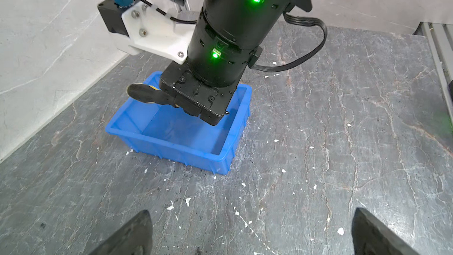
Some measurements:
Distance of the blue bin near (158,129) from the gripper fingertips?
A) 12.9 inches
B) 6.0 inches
A)

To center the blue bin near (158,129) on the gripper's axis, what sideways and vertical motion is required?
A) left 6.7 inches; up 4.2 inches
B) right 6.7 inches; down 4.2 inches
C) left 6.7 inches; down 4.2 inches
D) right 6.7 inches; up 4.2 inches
C)

